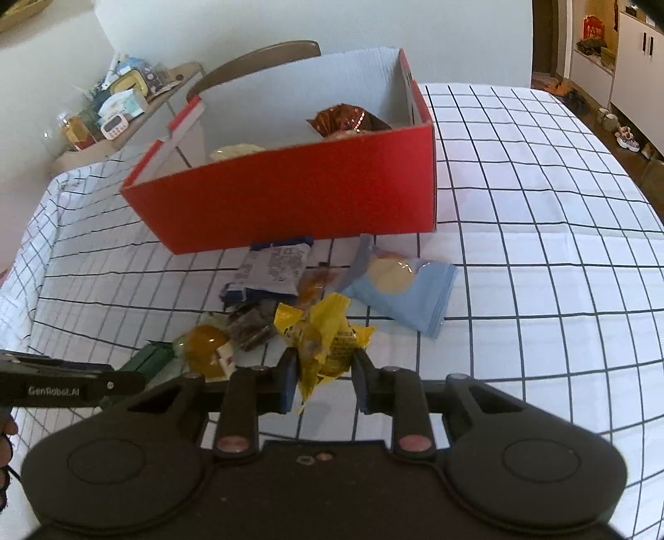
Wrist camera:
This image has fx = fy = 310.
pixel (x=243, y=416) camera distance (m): 0.068
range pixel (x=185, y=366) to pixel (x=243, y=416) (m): 0.206
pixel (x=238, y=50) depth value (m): 0.894
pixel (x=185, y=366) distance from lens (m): 0.242
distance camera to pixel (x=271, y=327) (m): 0.230
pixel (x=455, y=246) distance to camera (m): 0.245
